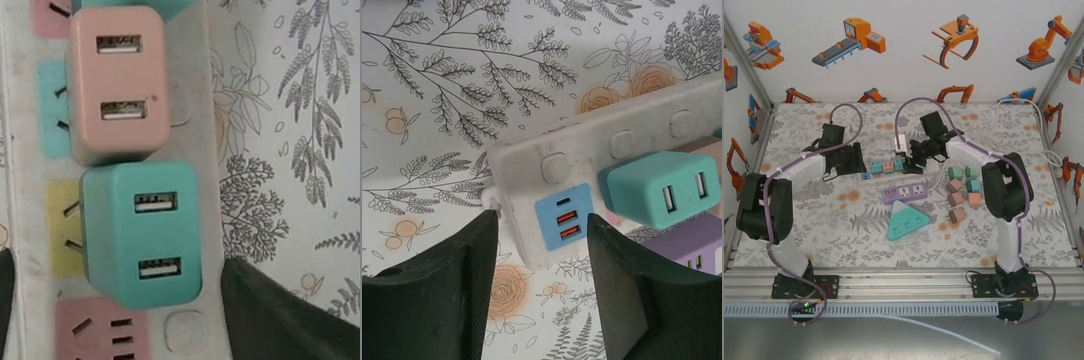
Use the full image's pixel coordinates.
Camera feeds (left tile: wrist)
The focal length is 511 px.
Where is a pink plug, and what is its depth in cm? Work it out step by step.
Location: (117, 83)
Edge pixels: (113, 7), (121, 154)
Size in pixels = √((121 - 113)² + (154 - 7)²) = 147 px
True size ≈ 4.0 cm
Distance = focal length × true size / size in pixels = 511 × 4.0 / 147 = 13.9 cm
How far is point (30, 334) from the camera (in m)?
0.176
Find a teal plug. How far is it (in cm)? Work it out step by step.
Location: (141, 236)
Edge pixels: (136, 162), (145, 309)
Size in pixels = √((145 - 136)² + (309 - 162)²) = 147 px
True size ≈ 3.9 cm
Distance = focal length × true size / size in pixels = 511 × 3.9 / 147 = 13.6 cm
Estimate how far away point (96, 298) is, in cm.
18.1
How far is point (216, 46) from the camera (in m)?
0.225
